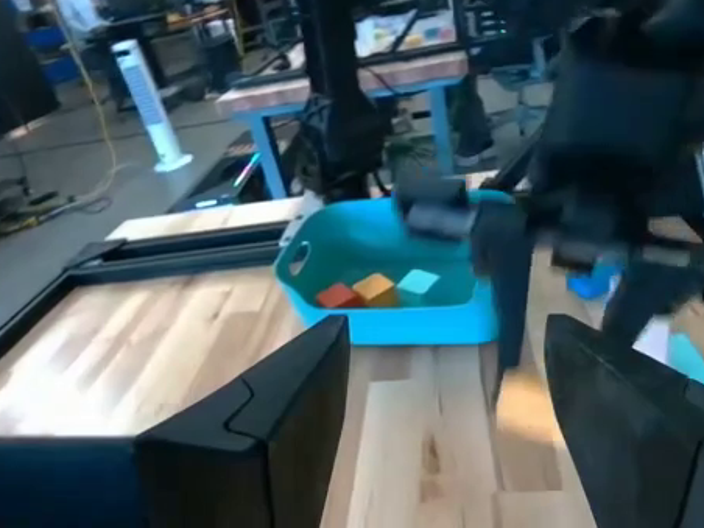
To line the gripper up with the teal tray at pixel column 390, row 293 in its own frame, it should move 0.026 metres to the left and 0.137 metres down.
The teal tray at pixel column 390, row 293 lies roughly 0.351 metres from the fingertips.
